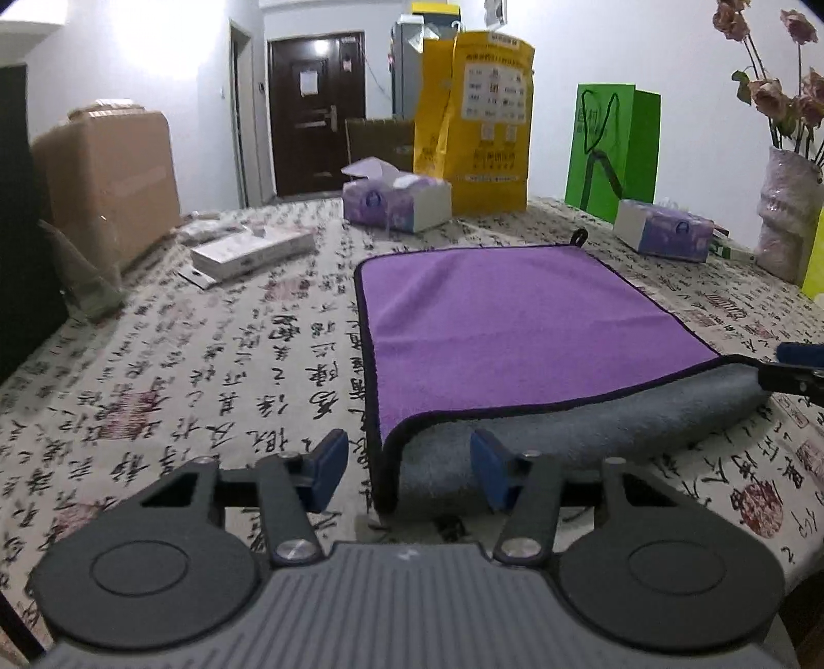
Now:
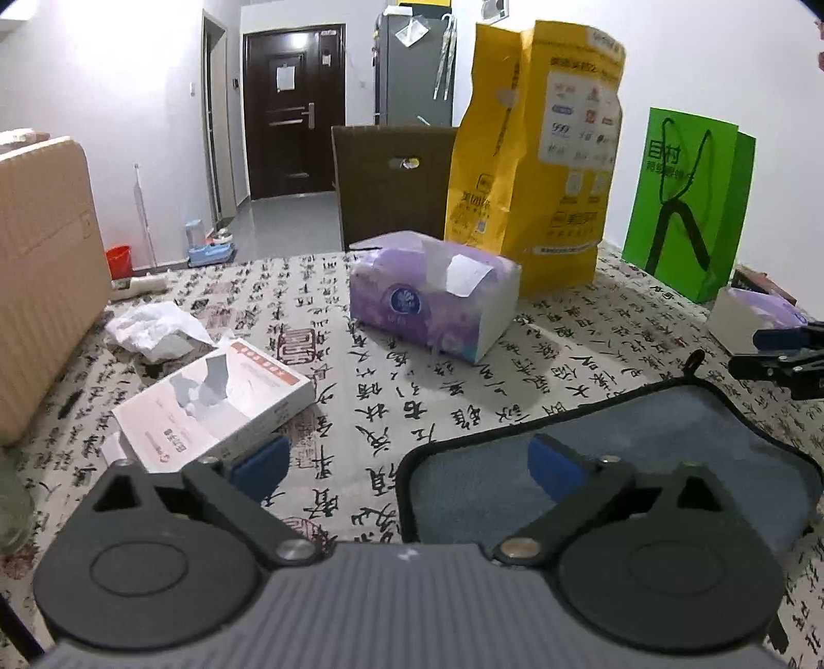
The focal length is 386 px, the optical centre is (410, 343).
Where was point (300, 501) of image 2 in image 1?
[297, 273]
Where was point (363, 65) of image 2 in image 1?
[381, 70]
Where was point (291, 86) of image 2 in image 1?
[314, 91]
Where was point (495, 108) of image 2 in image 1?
[438, 91]
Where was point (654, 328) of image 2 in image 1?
[562, 230]
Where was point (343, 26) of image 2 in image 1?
[362, 34]
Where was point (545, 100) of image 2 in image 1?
[464, 81]
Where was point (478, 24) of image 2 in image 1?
[424, 39]
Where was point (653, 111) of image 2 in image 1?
[580, 87]
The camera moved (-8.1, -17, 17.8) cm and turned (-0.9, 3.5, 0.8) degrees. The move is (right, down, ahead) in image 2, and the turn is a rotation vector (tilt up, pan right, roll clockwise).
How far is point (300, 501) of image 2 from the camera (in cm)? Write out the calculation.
Match in image 1: (297, 273)
Lens distortion: too large to triangulate
Depth ≈ 20.3 cm
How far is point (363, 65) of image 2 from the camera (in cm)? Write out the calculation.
Match in image 1: (381, 70)
Lens distortion: too large to triangulate
Depth ≈ 346.4 cm
